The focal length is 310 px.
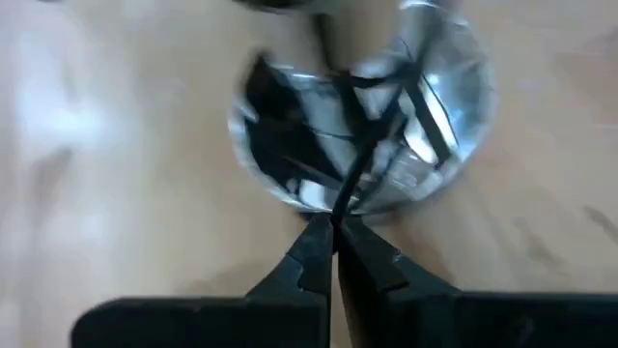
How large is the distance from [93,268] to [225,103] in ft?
0.317

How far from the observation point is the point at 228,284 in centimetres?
12.4

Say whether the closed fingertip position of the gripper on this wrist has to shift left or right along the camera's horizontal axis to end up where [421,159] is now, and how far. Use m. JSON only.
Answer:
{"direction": "right", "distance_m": 0.032}

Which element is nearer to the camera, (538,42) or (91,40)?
(538,42)

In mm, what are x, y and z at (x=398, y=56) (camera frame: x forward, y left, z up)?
(132, -38, 50)

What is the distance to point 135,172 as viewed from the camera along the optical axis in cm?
15.3

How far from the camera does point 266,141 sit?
0.453ft

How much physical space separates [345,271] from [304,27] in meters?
0.114

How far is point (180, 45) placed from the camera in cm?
16.8

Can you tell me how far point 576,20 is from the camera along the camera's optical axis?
11.5 cm

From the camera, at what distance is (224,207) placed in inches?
5.27

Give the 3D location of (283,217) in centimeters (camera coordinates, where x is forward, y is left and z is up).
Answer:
(12.6, 1.0, -1.7)

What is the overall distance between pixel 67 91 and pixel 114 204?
0.086m

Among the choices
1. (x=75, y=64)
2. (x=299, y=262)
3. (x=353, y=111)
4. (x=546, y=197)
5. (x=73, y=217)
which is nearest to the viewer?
(x=299, y=262)

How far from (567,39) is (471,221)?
7.7 cm

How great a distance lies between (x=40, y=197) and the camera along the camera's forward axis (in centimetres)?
16.6

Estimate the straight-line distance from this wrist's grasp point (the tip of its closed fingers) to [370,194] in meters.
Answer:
0.020

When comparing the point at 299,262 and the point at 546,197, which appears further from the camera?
the point at 546,197

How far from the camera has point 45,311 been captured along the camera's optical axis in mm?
144

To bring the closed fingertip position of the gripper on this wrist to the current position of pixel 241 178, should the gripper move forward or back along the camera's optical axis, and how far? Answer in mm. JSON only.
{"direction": "forward", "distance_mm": 26}

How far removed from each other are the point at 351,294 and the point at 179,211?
0.089 metres

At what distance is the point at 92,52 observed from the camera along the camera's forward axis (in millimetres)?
187

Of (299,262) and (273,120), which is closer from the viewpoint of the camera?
(299,262)

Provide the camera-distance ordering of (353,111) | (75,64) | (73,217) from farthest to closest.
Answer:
(75,64), (73,217), (353,111)

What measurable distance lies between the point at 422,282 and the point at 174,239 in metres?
0.110

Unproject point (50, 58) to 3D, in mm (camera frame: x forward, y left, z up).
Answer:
(198, 162, 73)

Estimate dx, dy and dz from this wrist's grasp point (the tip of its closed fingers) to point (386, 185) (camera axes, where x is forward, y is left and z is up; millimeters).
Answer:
(10, -19, 15)
